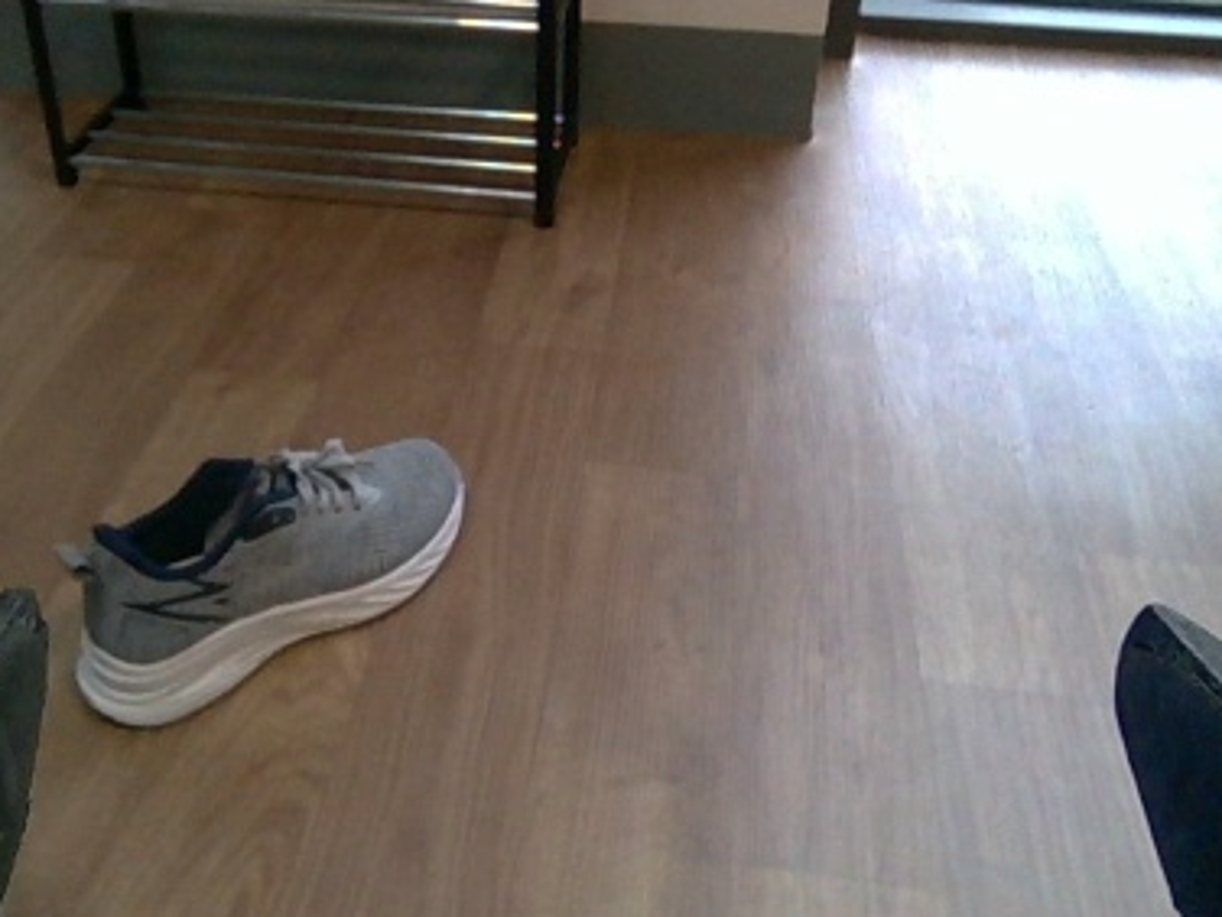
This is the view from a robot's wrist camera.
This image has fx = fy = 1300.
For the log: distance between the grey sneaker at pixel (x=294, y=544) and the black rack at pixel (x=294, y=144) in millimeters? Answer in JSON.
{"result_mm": 753}
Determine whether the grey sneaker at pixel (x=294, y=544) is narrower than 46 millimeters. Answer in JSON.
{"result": false}
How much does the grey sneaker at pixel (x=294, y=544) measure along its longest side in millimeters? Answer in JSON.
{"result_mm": 246}
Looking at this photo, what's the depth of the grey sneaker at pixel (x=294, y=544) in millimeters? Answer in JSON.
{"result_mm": 717}
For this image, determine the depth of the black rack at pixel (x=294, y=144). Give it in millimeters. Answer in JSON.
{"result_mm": 1389}
